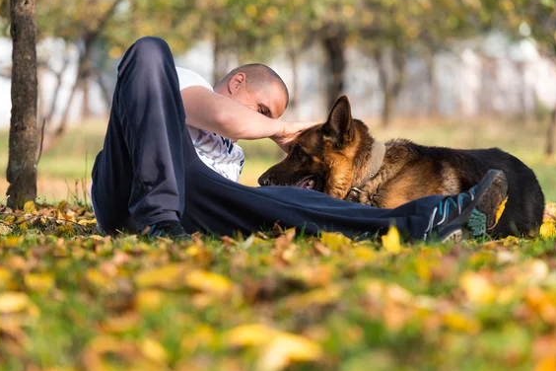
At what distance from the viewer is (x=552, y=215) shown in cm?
647

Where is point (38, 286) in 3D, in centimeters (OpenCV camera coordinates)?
(-88, 37, 265)

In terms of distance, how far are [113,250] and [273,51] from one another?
28.8 meters

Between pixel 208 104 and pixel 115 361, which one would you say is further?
pixel 208 104

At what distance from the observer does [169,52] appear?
13.6 ft

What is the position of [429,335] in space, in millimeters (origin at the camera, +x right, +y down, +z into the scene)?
(426, 423, 2029)

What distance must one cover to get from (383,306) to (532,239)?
290cm

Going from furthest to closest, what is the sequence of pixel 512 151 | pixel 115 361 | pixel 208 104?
pixel 512 151, pixel 208 104, pixel 115 361

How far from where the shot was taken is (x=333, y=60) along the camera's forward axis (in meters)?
21.4

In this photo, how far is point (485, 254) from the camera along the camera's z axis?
3151mm

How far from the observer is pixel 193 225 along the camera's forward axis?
4.41m

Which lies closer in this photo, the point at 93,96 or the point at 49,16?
the point at 49,16

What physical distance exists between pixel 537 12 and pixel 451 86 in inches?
904

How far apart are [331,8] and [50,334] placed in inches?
683

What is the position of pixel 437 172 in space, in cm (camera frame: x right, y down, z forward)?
(107, -9, 485)

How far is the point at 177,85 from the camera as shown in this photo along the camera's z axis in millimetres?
4089

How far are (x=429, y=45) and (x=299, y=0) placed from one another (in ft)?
45.4

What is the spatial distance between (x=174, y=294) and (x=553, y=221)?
4.21 m

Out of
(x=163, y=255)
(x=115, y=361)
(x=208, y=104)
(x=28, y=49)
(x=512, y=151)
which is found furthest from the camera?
(x=512, y=151)

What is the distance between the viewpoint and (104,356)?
2030 millimetres

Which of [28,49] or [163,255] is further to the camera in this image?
[28,49]

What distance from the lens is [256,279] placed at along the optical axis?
2.69 meters

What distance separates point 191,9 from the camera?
1797 centimetres
